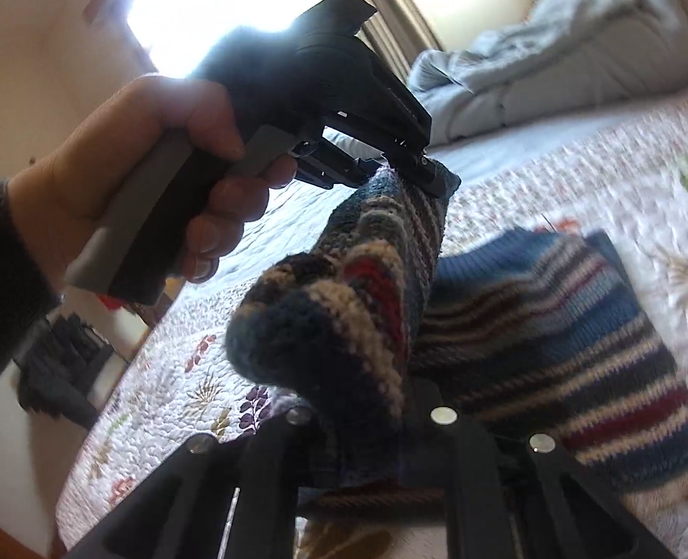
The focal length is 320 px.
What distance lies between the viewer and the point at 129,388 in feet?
2.057

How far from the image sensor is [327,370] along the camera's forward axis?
74 millimetres

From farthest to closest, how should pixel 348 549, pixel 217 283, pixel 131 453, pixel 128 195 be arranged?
pixel 217 283 → pixel 131 453 → pixel 348 549 → pixel 128 195

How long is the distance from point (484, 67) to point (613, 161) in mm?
385

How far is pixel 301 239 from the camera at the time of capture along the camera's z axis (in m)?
0.748

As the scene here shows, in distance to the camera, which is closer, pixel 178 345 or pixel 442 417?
pixel 442 417

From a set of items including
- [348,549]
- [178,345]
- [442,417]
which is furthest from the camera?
[178,345]

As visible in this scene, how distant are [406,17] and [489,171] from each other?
128.8 cm

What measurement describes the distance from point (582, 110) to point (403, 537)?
0.664 metres

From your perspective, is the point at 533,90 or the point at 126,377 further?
the point at 126,377

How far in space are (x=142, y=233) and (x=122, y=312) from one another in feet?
7.877

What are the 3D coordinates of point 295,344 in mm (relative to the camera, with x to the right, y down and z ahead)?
(-11, 15, 71)

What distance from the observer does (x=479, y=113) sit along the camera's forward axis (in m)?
0.575

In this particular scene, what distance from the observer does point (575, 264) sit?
0.655ft

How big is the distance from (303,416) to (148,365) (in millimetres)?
771

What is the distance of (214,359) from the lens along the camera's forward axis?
0.505 meters

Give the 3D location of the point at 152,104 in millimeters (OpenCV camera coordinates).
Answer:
(-68, -60, 85)

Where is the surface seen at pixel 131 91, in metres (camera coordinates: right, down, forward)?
(-0.076, -0.064, 0.080)

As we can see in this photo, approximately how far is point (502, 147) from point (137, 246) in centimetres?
58.1

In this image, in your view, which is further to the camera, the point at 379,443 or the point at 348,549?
the point at 348,549

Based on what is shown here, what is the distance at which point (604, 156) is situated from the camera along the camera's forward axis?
0.287 m

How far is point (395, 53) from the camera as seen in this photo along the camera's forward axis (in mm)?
1305

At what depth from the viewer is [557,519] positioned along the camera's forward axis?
1.52 inches
